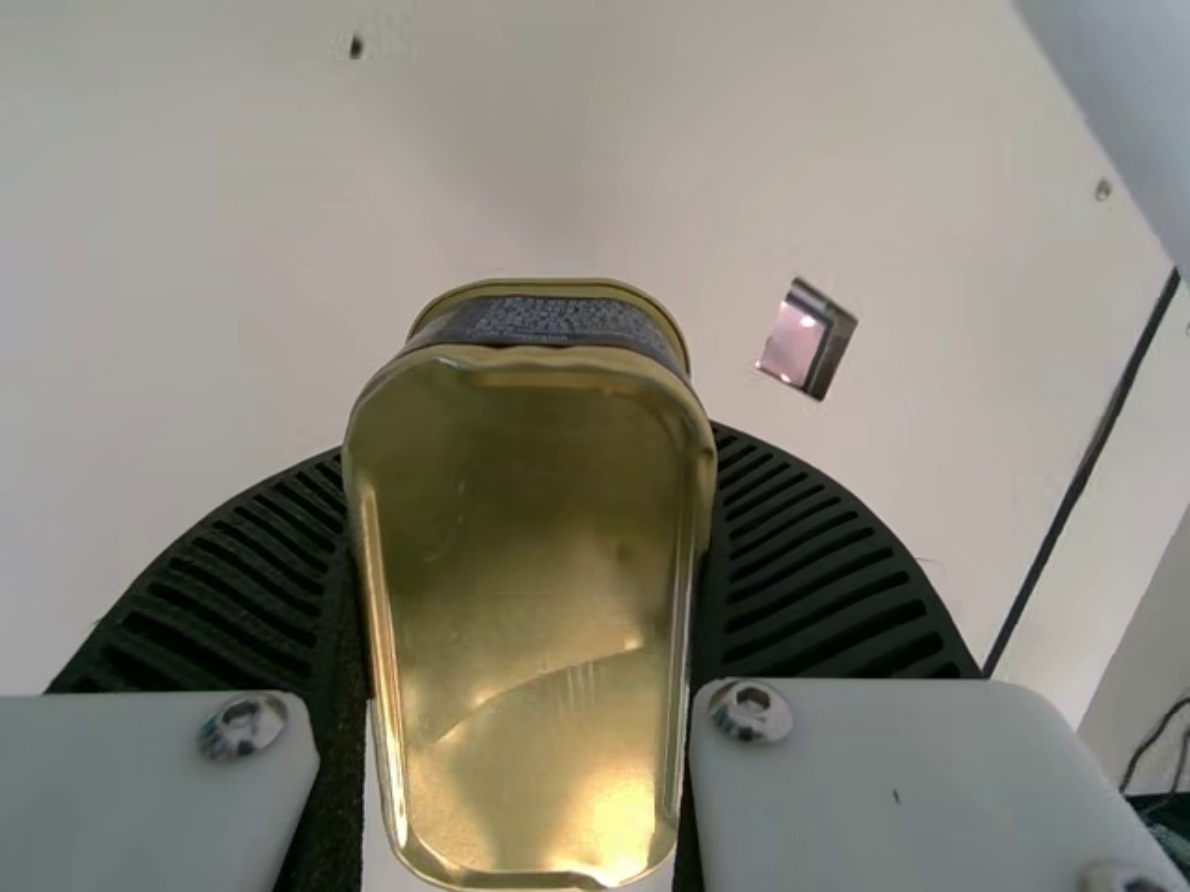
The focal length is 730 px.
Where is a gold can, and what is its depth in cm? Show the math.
Location: (510, 798)
Opposite edges: (363, 584), (692, 584)
Span in pixels = 692 − 363 = 329 px
Real span ≈ 4.6 cm
Depth = focal length × real span / span in pixels = 730 × 4.6 / 329 = 10.2 cm
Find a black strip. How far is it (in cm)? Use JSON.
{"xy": [1125, 381], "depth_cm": 63.1}
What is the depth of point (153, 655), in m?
0.08
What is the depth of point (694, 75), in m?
0.31
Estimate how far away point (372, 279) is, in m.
0.26
